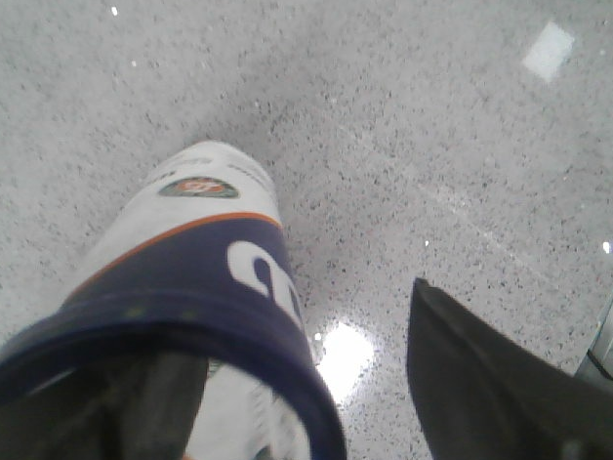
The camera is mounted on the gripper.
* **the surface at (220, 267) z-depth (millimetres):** 102
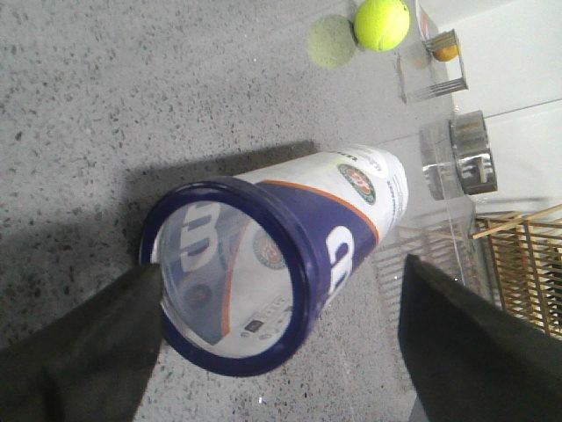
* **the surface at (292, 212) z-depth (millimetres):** 159
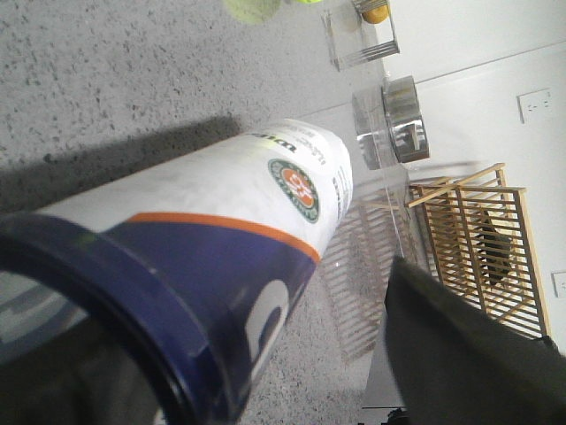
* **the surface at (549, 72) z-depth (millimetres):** 1212
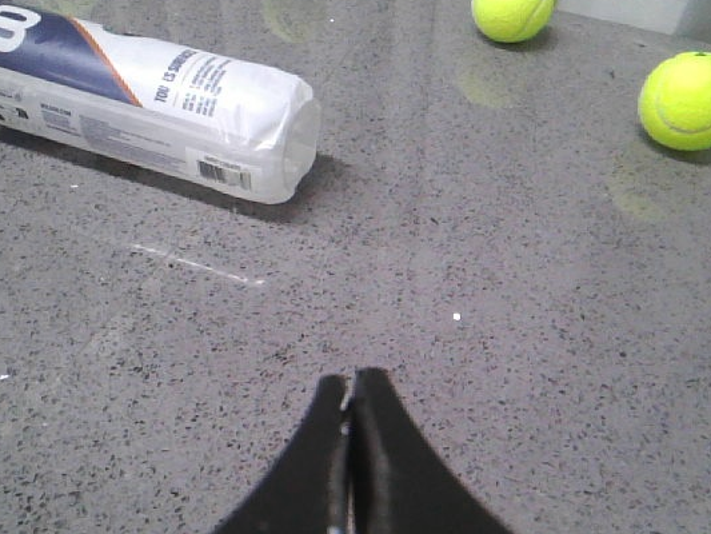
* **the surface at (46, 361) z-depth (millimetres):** 295
